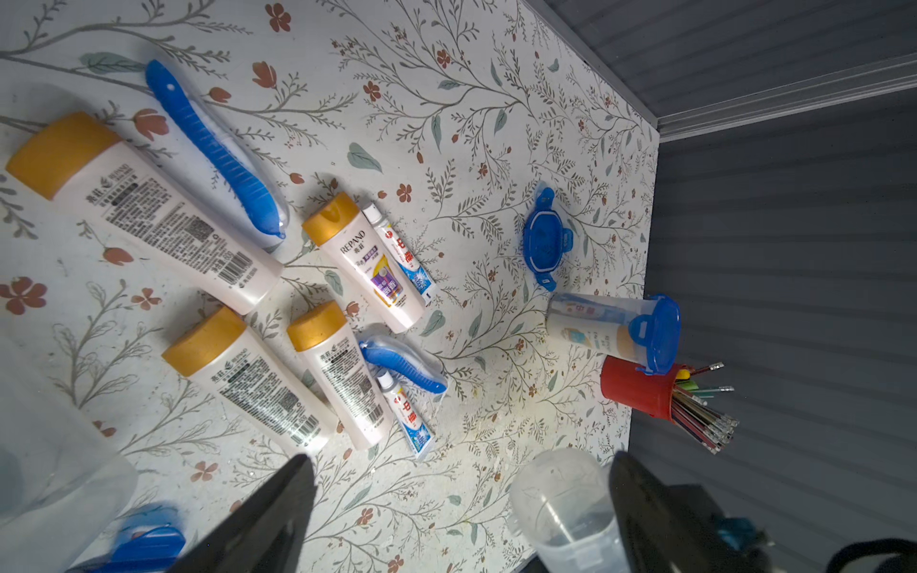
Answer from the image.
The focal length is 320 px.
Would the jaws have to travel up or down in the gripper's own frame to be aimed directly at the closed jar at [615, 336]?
You'd move down.
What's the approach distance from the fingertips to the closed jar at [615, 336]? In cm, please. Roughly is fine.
Something like 26 cm.
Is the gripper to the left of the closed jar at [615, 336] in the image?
Yes
